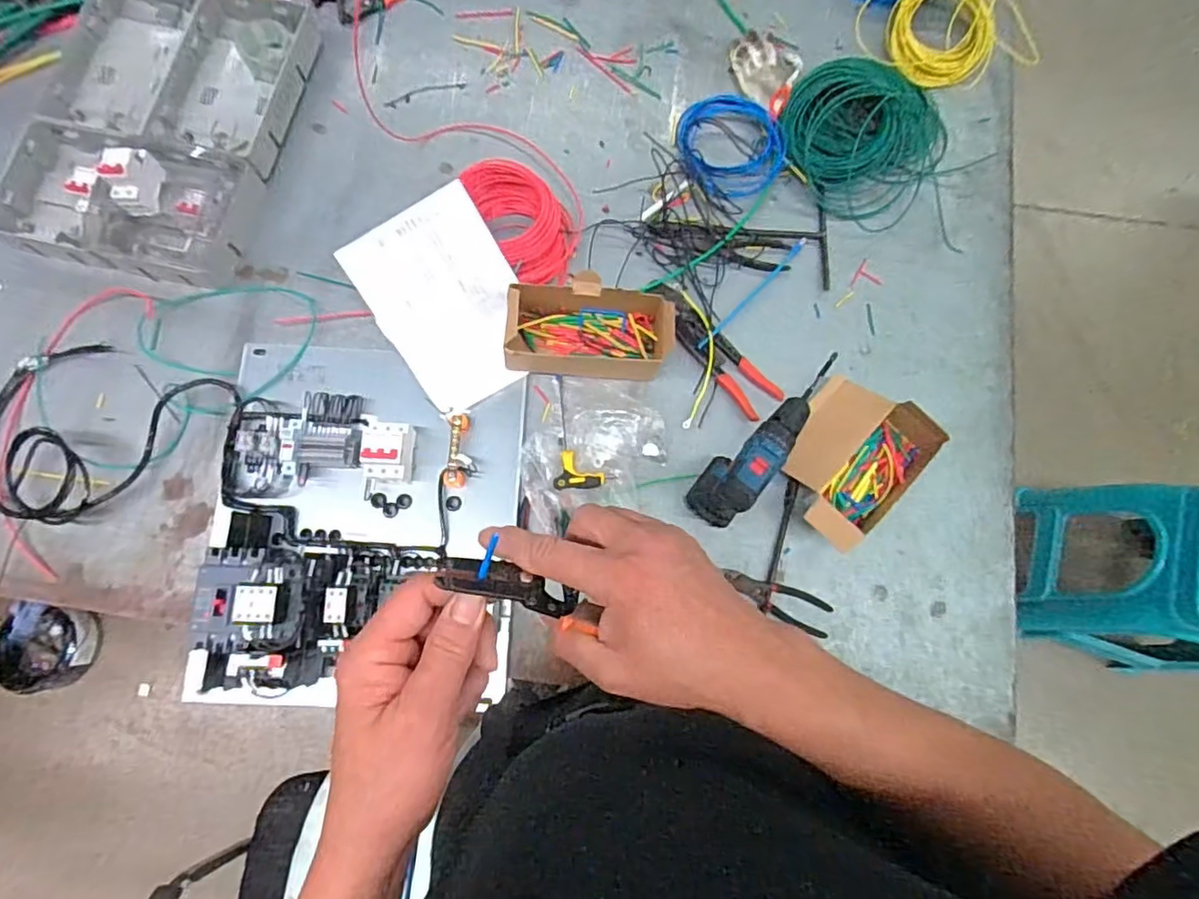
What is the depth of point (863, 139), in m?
0.91
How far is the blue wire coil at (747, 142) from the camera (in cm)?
99.7
